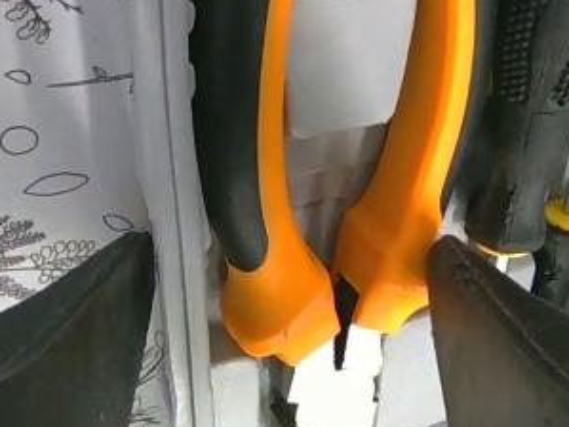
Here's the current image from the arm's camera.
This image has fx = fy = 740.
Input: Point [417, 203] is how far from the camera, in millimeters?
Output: 146 mm
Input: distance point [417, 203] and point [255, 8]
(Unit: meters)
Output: 0.055 m
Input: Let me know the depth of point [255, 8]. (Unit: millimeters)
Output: 111 mm
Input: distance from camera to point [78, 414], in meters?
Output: 0.105 m
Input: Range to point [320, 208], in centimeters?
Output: 15.6 cm
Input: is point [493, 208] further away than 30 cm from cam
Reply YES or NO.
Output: NO
